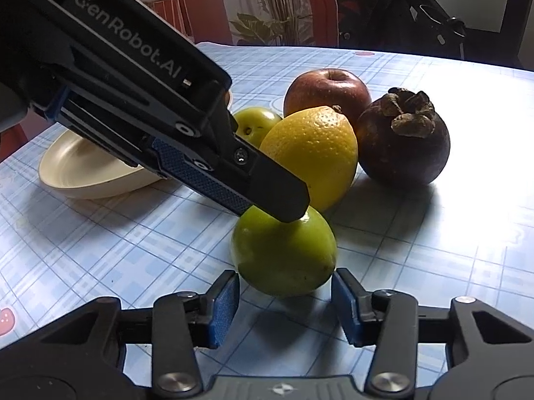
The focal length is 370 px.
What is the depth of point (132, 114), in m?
0.10
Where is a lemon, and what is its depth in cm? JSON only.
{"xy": [314, 142], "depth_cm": 18.6}
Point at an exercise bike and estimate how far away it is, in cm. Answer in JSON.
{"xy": [387, 10], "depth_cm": 103.3}
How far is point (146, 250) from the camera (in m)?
0.21
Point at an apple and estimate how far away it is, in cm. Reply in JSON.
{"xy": [319, 87], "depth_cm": 23.2}
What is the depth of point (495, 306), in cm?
14.1
